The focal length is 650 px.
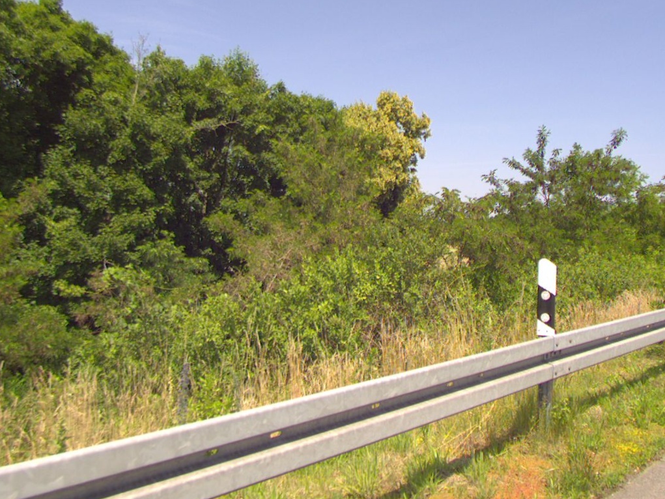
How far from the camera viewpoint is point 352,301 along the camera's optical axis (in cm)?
889

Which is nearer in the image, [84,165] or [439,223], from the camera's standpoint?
[439,223]

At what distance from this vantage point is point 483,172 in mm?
22100

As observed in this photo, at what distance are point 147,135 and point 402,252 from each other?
702 inches

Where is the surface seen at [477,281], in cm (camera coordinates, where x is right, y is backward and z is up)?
(254, -1135, -53)

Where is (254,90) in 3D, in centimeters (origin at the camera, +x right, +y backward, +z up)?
(-357, -2966, 706)

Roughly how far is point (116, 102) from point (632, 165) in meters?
20.0

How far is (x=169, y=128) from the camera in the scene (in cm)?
2515

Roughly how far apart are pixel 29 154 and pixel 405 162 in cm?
1730

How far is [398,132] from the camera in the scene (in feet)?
107

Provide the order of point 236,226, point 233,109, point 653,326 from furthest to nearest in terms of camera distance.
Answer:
point 233,109
point 236,226
point 653,326

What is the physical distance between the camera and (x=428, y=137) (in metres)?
34.9

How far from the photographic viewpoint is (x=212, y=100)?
2729cm

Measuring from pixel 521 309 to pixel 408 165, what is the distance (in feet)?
75.8

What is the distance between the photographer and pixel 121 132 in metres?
25.1

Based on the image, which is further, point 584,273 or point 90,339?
point 584,273

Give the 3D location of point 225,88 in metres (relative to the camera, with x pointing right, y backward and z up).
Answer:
(-4.56, -27.29, 6.57)

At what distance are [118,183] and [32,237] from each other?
4.08 m

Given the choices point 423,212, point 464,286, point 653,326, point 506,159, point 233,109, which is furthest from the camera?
point 233,109

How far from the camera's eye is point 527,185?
2376 centimetres

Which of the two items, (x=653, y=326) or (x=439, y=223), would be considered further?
(x=439, y=223)

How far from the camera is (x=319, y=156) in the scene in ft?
40.9

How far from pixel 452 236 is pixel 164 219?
20279mm
